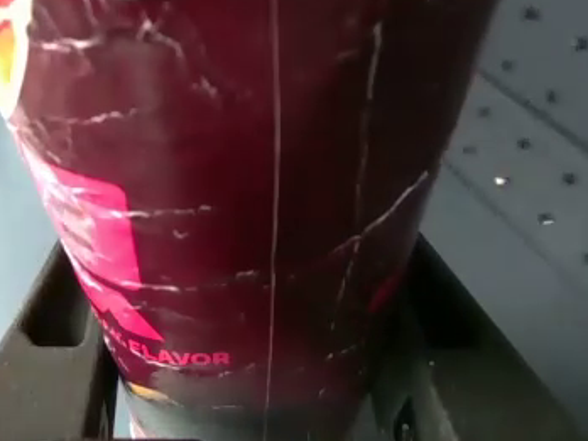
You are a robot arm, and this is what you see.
The distance from the camera to the point at (266, 272) is 6.4 centimeters.
The camera is separated from the point at (21, 421) by 7.2 centimeters.
The camera is separated from the point at (132, 360) by 7.9 centimeters.
The real-world distance between the point at (132, 360) and the point at (58, 296) is approximately 2.2 centimeters.
Ranking the point at (277, 203) and the point at (404, 438) by depth, the farther comes out as the point at (404, 438).
